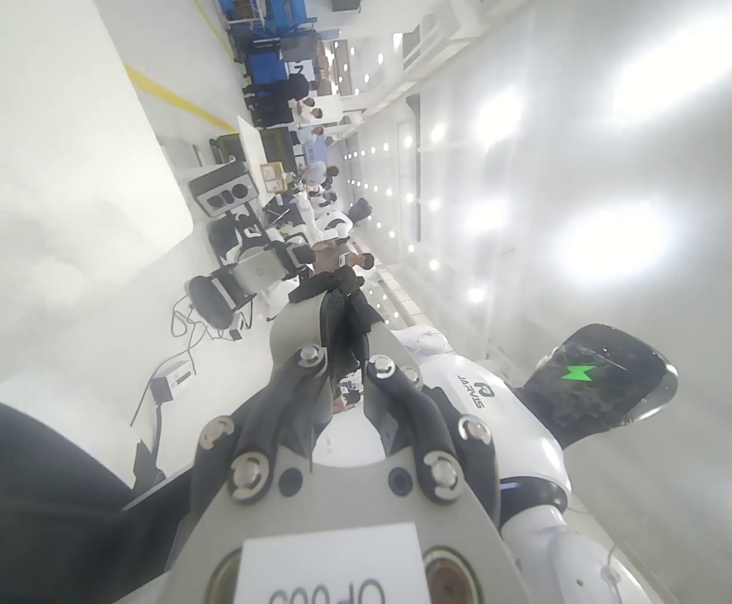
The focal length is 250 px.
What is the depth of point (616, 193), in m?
3.152
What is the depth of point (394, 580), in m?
0.044
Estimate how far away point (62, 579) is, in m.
0.473
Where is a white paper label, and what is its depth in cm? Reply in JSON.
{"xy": [338, 563], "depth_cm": 4.6}
